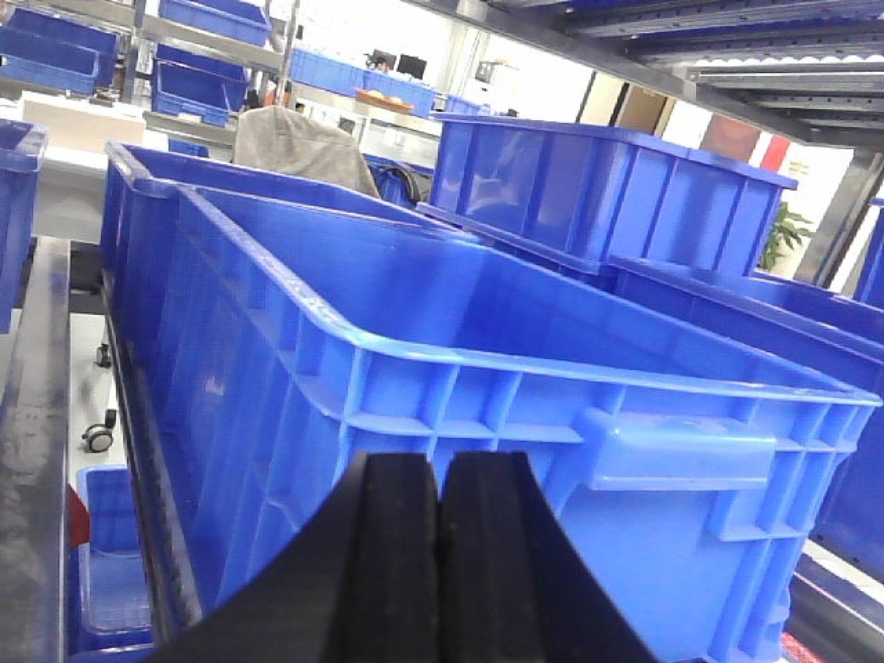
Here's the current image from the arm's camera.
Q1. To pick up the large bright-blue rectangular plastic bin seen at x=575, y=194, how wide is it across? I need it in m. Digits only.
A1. 0.159

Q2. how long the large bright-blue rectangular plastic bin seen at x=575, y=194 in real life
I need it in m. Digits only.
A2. 0.518

